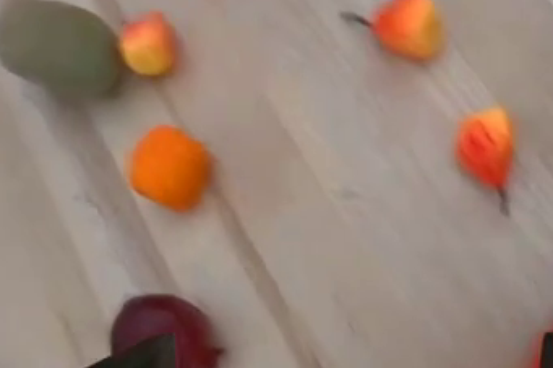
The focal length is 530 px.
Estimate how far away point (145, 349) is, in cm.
9.5
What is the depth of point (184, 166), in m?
0.265
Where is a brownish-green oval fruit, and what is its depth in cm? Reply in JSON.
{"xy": [54, 42], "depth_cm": 27.7}
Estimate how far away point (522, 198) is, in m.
0.242
